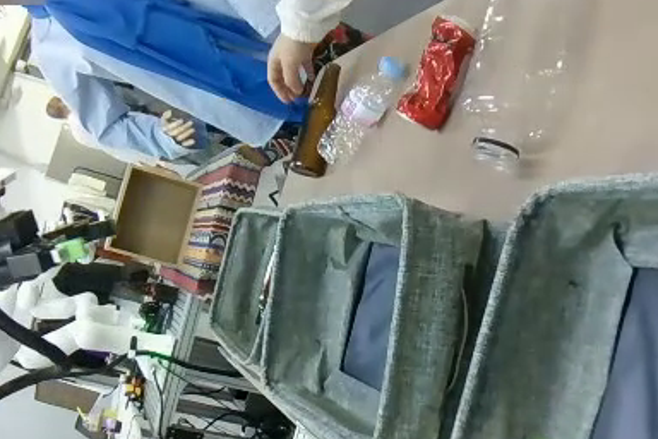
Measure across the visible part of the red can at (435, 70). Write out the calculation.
Physical size ~ 4.7 cm
Edges: (420, 64), (460, 81)
Size in pixels = sqrt((460 - 420)**2 + (81 - 64)**2) = 43 px
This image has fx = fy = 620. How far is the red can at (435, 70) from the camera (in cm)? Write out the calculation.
Distance = focal length * physical size / size in pixels = 620 * 4.7 / 43 = 67.8 cm
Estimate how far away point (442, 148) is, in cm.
65.6
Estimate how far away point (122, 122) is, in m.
1.44
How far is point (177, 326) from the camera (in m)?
2.45
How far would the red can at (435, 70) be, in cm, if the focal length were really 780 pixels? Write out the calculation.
Distance = focal length * physical size / size in pixels = 780 * 4.7 / 43 = 85.3 cm
